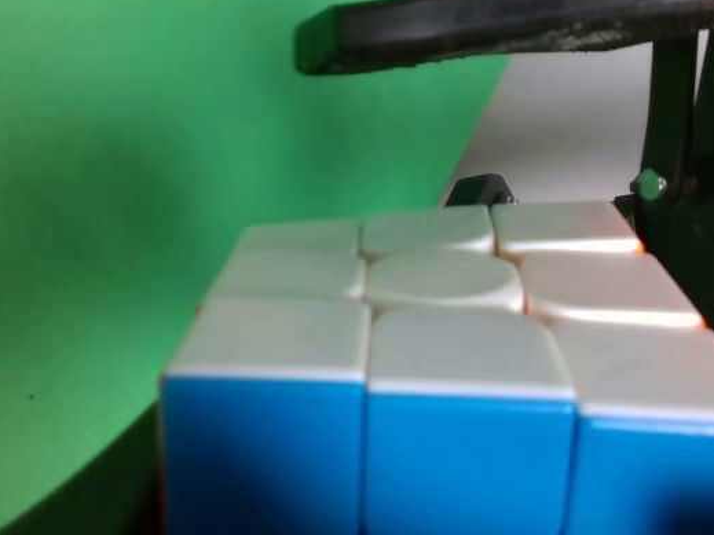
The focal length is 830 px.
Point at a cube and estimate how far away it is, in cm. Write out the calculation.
Location: (462, 358)
Edge pixels: (365, 420), (572, 427)
Size in pixels = √((572 - 365)² + (427 - 420)²) = 207 px
Physical size ≈ 1.7 cm
Distance from the camera = focal length · physical size / size in pixels = 830 · 1.7 / 207 = 6.8 cm
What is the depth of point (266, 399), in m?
0.07
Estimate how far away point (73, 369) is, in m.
0.33
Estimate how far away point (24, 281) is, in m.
0.31
